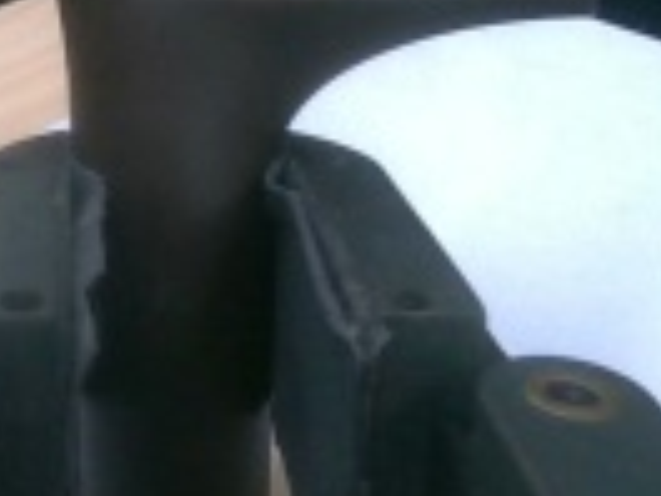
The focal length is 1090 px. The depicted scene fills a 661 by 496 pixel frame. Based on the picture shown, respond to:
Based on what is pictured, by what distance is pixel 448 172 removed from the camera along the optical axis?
0.35m

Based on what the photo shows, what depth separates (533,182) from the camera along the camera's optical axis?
1.159ft

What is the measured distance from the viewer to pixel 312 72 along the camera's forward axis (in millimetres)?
88

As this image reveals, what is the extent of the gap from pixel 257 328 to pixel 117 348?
12 millimetres

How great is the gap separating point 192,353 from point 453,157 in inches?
10.71

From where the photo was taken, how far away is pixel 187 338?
8.9 cm

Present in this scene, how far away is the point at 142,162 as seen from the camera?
0.278ft

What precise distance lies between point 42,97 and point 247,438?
31.3cm

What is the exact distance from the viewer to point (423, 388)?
0.07 metres

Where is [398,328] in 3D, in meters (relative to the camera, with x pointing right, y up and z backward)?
(0.004, -0.005, -0.074)

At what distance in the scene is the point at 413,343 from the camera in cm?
7.4

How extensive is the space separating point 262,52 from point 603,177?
0.29 metres

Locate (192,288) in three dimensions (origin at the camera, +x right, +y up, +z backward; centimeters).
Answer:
(-1.1, -0.3, -8.8)

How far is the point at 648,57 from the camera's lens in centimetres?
44.5

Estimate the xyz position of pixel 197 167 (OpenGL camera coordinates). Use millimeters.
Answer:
(-10, 6, -85)

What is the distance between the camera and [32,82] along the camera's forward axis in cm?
39.0
